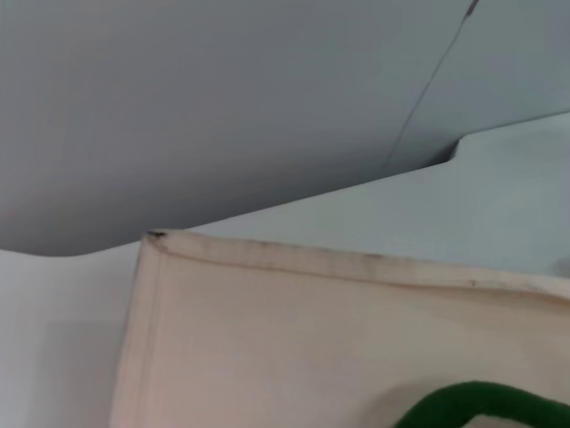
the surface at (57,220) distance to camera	31.3 cm
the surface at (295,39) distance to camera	29.6 cm
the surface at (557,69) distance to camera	46.8 cm
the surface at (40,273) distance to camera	27.5 cm
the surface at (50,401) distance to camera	23.6 cm
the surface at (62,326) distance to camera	26.0 cm
